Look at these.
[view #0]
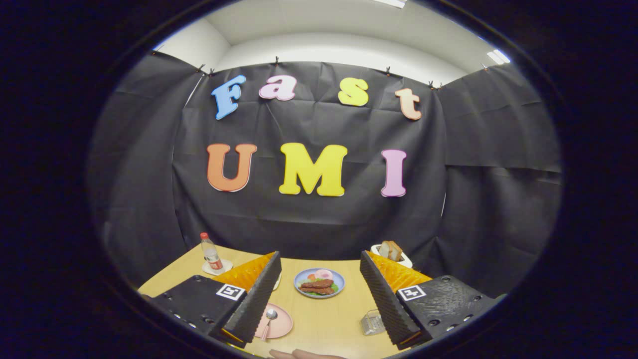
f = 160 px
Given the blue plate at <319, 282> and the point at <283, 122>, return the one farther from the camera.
The point at <283, 122>.
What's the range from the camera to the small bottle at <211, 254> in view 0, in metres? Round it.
Approx. 0.46 m.
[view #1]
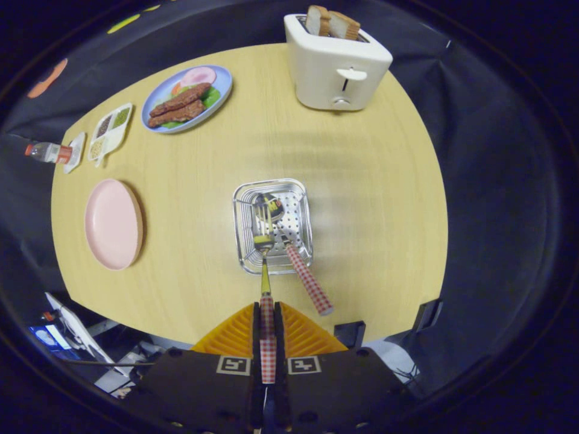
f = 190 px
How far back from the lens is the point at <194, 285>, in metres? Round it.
Approx. 0.31 m.
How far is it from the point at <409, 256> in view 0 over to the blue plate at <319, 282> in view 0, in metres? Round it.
Approx. 0.71 m.
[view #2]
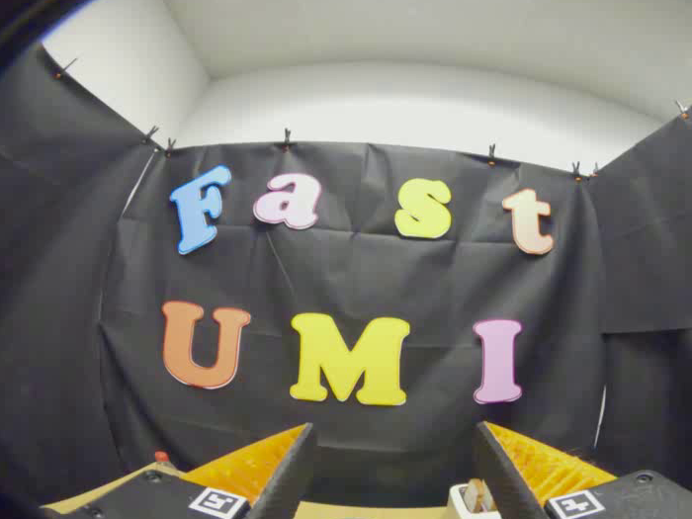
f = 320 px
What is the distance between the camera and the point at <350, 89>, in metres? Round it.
Approx. 1.76 m.
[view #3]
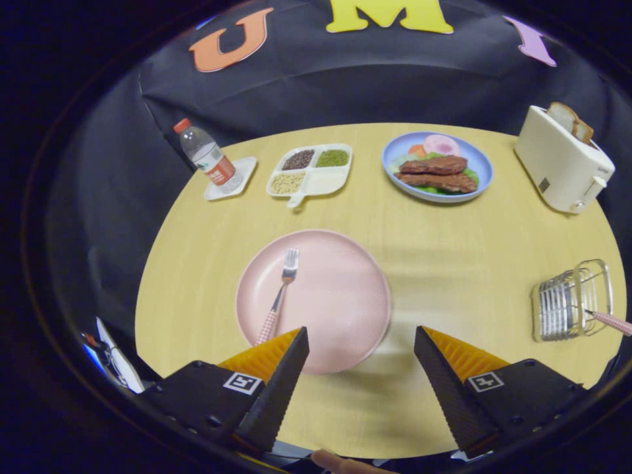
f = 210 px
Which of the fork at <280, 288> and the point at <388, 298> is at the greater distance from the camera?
The fork at <280, 288>.
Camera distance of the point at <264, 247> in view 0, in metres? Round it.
Approx. 0.84 m.
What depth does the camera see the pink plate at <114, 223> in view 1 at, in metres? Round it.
Approx. 0.29 m.
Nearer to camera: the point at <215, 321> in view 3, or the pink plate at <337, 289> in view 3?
The pink plate at <337, 289> in view 3.
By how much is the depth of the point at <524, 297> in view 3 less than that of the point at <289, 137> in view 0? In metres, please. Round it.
0.67 m.
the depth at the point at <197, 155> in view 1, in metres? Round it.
Approx. 0.30 m.
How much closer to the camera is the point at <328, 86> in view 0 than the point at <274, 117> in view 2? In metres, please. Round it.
0.92 m.
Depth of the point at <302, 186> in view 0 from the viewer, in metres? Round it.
Approx. 0.86 m.
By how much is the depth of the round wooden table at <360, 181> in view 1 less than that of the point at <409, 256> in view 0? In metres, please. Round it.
0.56 m.
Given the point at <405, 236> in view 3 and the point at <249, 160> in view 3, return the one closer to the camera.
The point at <405, 236> in view 3.
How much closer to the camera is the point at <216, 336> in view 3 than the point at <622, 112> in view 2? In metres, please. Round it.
1.18 m.
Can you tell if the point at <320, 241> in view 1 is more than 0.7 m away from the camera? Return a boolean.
False
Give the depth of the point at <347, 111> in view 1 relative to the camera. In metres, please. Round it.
Approx. 0.29 m.
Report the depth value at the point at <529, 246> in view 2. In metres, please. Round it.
Approx. 0.97 m.
